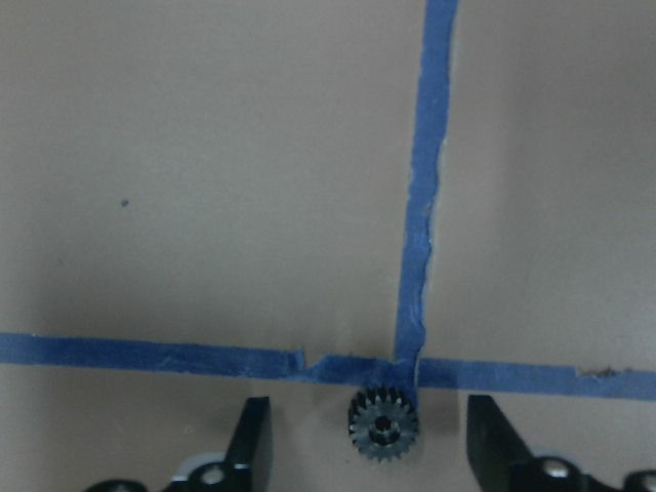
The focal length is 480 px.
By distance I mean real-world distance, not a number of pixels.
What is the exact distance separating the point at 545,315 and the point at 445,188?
5.3 centimetres

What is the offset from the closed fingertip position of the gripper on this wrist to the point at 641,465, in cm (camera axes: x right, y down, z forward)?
(9.3, 1.7, 0.0)

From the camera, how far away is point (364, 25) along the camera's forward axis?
0.143 m

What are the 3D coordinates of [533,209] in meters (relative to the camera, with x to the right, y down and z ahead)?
(0.064, -0.012, 0.150)

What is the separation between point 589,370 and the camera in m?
0.156

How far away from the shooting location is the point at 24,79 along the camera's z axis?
145 mm

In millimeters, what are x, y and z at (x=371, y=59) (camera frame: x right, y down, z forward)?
(12, -57, 145)

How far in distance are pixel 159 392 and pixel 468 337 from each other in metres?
0.103

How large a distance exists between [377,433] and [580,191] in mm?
100

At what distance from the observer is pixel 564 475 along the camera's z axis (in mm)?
104

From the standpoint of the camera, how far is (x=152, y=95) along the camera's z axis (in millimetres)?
146

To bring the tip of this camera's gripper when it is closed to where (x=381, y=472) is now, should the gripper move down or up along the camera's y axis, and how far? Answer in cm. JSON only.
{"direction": "down", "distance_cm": 1.8}

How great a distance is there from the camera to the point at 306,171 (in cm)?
14.8

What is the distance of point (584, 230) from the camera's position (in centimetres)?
15.1

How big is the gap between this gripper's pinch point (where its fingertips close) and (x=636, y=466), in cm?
9.3

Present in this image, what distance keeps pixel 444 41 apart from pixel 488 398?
11.0 centimetres

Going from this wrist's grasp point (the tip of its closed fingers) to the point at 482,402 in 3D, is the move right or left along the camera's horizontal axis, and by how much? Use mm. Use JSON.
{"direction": "right", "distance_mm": 34}

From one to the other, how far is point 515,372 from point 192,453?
0.111 meters

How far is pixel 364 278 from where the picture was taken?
0.152 metres

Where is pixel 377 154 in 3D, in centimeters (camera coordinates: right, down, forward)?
(1.5, -2.9, 14.8)

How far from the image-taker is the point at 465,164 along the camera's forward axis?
0.148 meters

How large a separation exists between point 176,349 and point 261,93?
0.282 ft
